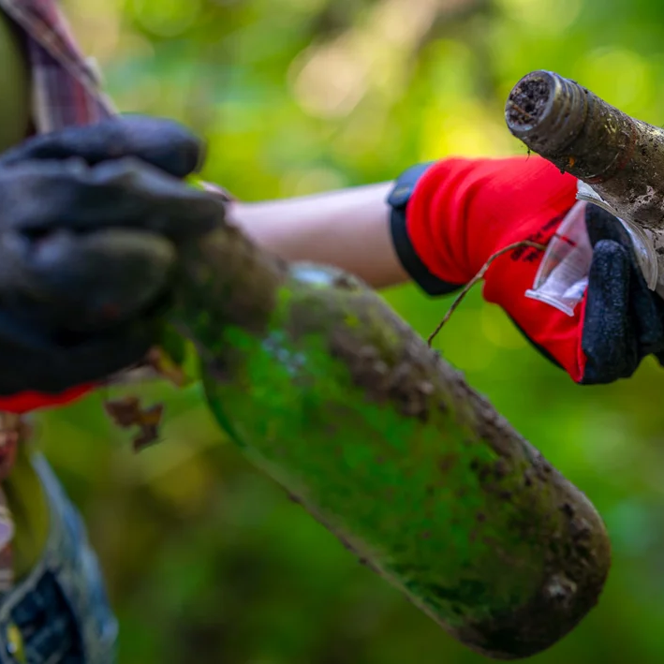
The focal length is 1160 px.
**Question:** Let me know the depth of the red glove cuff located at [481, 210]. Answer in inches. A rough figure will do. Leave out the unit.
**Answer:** 22

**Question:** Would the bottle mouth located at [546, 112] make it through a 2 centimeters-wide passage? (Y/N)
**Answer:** N

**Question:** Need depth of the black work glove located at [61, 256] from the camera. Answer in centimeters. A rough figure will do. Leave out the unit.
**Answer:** 37

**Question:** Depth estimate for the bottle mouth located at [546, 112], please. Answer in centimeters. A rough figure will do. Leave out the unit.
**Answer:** 43

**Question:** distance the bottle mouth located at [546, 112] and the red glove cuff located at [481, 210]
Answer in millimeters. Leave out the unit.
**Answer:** 132

